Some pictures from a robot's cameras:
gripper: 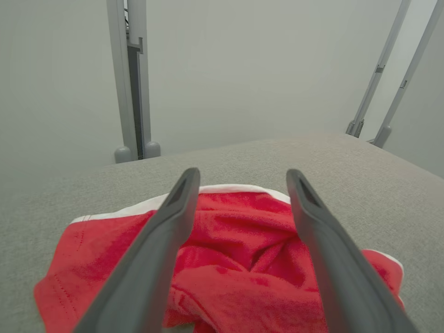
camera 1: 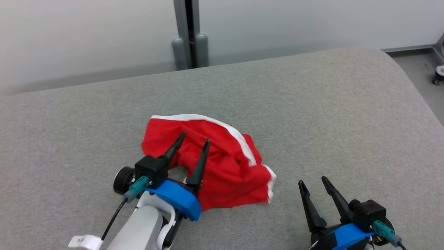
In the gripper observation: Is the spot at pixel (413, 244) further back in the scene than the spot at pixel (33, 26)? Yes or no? no
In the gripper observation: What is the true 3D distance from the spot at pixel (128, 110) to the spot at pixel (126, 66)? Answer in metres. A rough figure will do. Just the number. 0.10
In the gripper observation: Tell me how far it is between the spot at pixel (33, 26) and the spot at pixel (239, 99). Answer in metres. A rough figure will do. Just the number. 0.49
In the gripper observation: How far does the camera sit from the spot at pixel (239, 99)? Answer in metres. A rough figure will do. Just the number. 0.71
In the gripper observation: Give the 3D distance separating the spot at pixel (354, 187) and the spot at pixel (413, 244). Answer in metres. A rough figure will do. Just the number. 0.10
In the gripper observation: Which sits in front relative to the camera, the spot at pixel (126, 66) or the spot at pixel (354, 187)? spot at pixel (354, 187)
